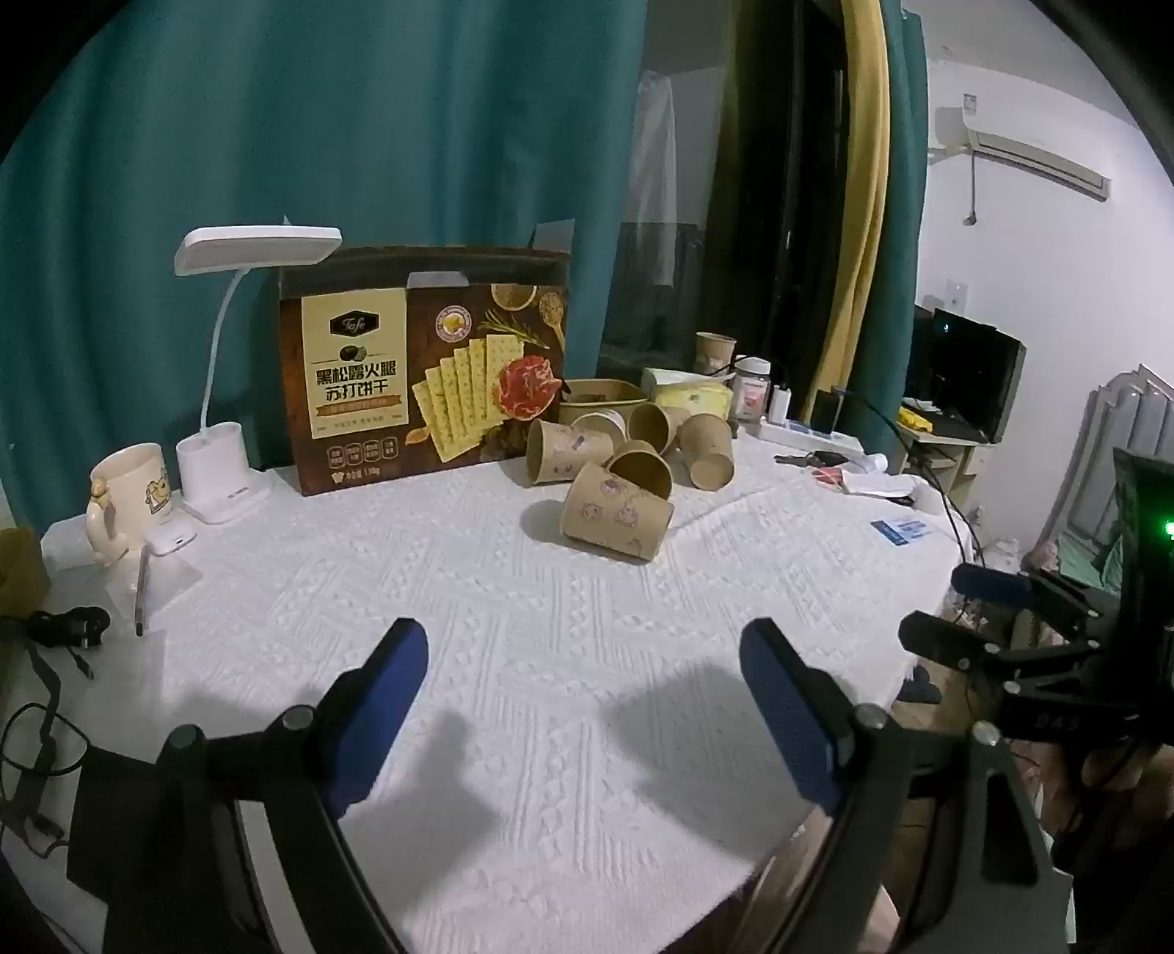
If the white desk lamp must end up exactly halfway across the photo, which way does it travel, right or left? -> right
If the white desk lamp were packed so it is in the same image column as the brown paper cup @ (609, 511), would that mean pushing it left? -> no
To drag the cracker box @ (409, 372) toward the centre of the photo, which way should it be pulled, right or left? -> right
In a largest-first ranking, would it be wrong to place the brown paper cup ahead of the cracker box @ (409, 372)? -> yes
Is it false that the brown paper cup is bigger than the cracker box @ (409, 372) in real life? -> yes
